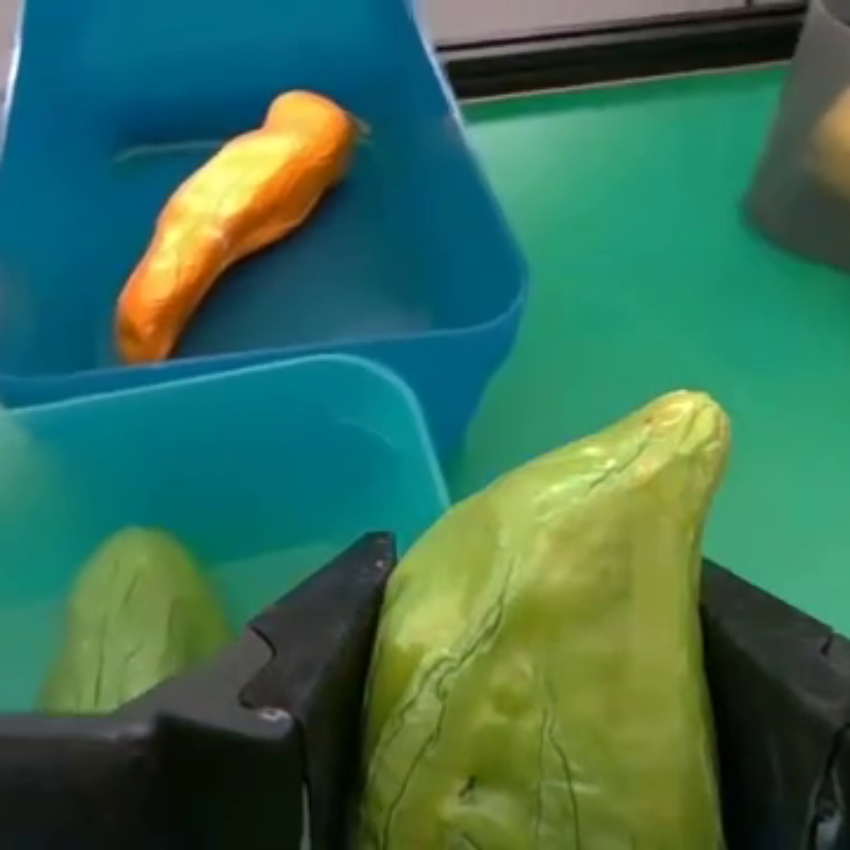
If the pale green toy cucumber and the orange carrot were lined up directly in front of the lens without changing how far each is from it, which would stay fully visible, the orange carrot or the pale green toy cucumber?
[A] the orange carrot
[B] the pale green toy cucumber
[B]

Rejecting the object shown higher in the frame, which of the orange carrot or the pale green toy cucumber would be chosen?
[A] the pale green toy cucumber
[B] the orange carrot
[A]

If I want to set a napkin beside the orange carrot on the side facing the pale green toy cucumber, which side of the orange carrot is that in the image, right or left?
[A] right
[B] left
[A]

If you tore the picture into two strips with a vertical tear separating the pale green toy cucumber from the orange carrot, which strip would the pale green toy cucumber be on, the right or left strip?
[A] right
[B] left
[A]

